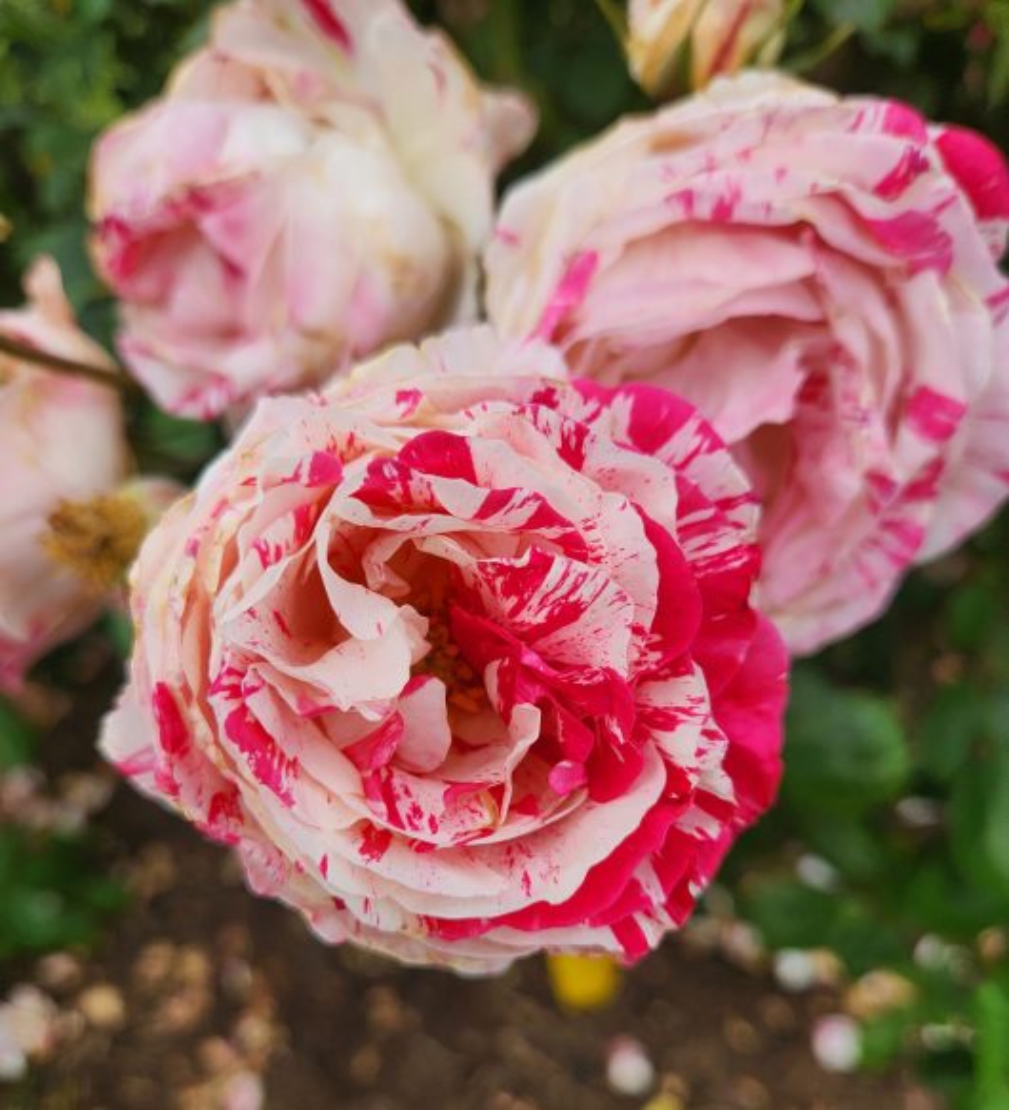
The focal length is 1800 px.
Input: How far away does the yellow stamen @ <96, 537> sit from the point where this was shot in meters?
Output: about 0.287 m
Input: Note to self: check how much farther the surface at <37, 933> is from the camera than the rose flower @ <463, 655>. Give it in meters.
Output: about 0.166 m
Input: Which is closer to where the photo was taken from, the surface at <577, 433> or the surface at <771, 488>?
Output: the surface at <577, 433>
Input: Checking: how far is the surface at <257, 528> from my camera right now in meters?
Output: about 0.226 m
Input: How far is the surface at <577, 433> located from the yellow stamen @ <96, 537> in meters?
Output: about 0.097 m
